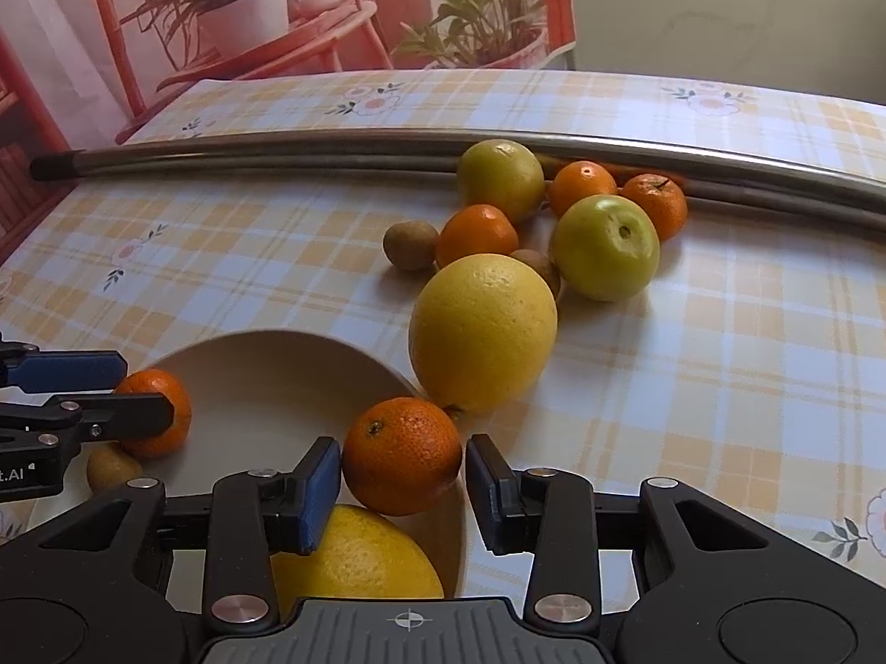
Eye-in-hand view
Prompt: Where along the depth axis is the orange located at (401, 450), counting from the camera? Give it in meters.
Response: 0.136 meters

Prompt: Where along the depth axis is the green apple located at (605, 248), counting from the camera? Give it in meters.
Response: 0.213 meters

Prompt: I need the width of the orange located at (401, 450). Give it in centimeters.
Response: 3.0 centimeters

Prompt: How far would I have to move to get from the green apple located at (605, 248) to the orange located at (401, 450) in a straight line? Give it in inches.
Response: 5.1 inches

